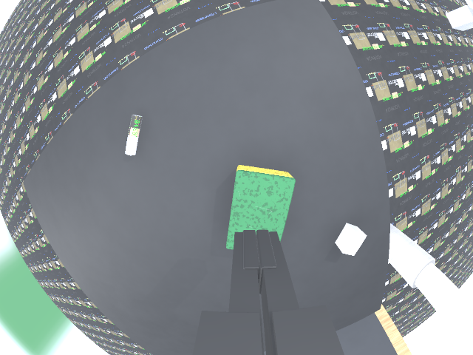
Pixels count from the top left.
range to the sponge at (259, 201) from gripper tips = 0.061 metres
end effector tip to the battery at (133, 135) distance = 0.184 metres
